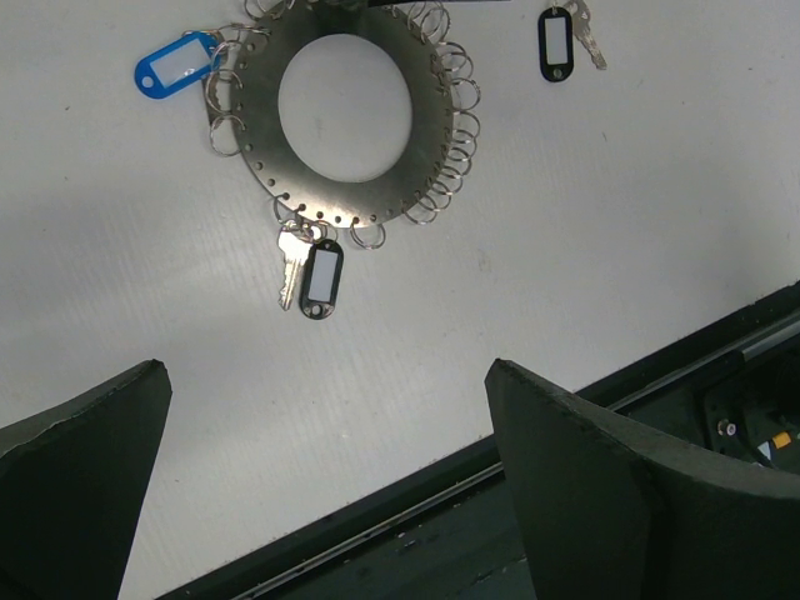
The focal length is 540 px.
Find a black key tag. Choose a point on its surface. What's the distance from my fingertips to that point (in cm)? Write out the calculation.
Where the fingertips would meet: at (329, 373), depth ≈ 14.9 cm
Black key tag: at (326, 253), depth ≈ 32.5 cm
Forward = object depth − fingertip depth = 32.5 − 14.9 = 17.6 cm
Right of the fingertips ≈ -0.4 cm
Down from the fingertips ≈ -5.0 cm
Distance = √(forward² + right² + down²) = √(17.6² + (-0.4)² + (-5.0)²) = 18.3 cm
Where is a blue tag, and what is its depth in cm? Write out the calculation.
Position in the image: (175, 65)
Edges: (139, 87), (219, 42)
Apparent size = √((219 − 139)² + (87 − 42)²) = 92 px
Actual size ≈ 5.0 cm
Distance = focal length × actual size ÷ apparent size = 540 × 5.0 ÷ 92 = 29.3 cm
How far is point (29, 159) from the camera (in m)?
0.276
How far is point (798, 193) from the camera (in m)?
0.448
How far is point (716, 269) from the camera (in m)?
0.427
